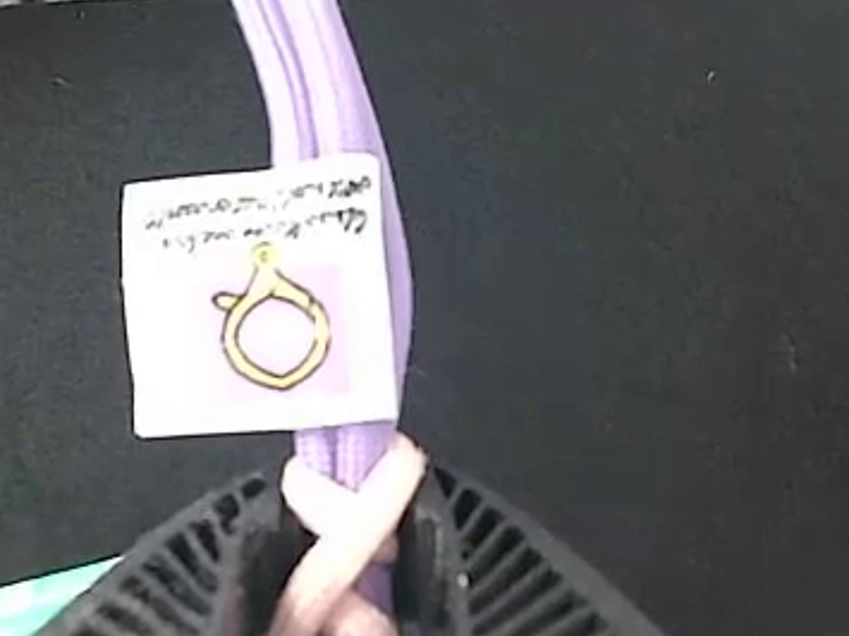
The depth of the tag at (252,268) is 0.130 m.
The tag at (252,268) is roughly 0.033 m across.
